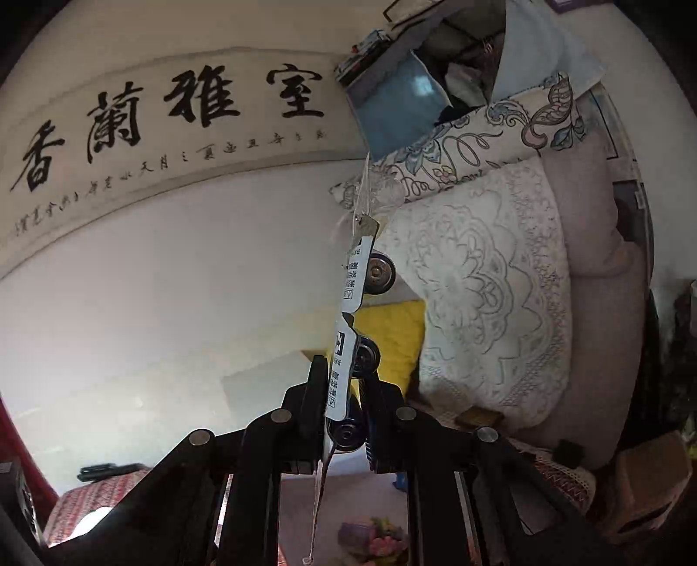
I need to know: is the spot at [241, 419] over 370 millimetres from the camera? yes
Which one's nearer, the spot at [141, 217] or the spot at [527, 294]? Should be the spot at [527, 294].
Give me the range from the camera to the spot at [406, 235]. Somewhere near 625 millimetres.
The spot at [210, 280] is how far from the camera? Somewhere near 785 millimetres.
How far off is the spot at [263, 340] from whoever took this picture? It's roughly 870 millimetres from the lens.
